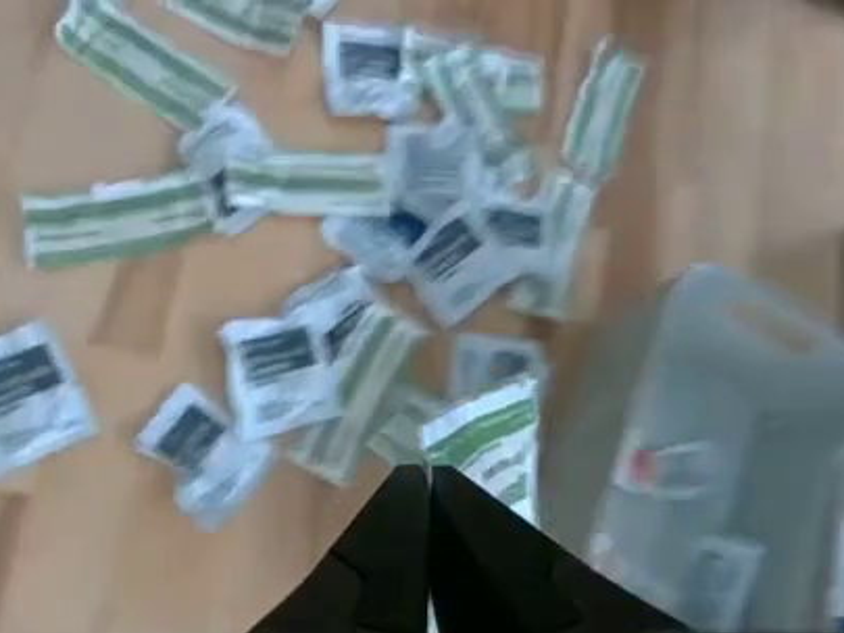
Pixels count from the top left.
1. width of the narrow green-and-white paper strip packet at (x=128, y=219)? Use metres. Round it. Tell me briefly.
Maybe 0.03 metres.
2. how long is the narrow green-and-white paper strip packet at (x=128, y=219)
Use metres. Round it. Tell me briefly.
0.08 metres.
3. Pick the farther one: the narrow green-white strip at (x=603, y=105) or the narrow green-and-white paper strip packet at (x=128, y=219). Tell me briefly.
It's the narrow green-white strip.
4. Between the narrow green-white strip at (x=603, y=105) and the narrow green-and-white paper strip packet at (x=128, y=219), how far is it? Use metres. Round it. Tell me briefly.
My estimate is 0.28 metres.
